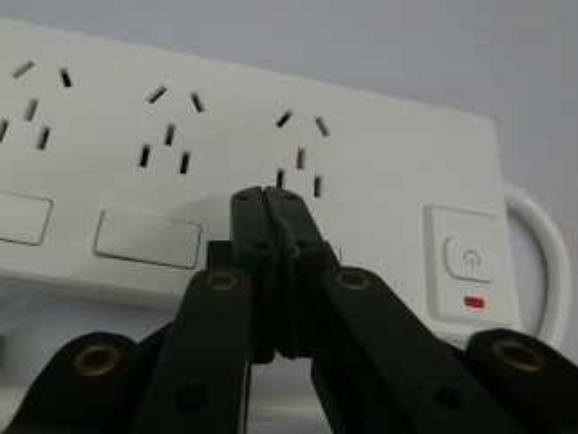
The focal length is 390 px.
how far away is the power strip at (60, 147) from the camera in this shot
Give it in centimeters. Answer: 12.1 cm.
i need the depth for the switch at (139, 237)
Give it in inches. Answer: 4.5 in.
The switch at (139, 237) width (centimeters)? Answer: 1.3 cm.
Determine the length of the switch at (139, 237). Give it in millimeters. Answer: 28 mm.
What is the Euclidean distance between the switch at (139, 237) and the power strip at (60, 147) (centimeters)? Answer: 3.9 cm.
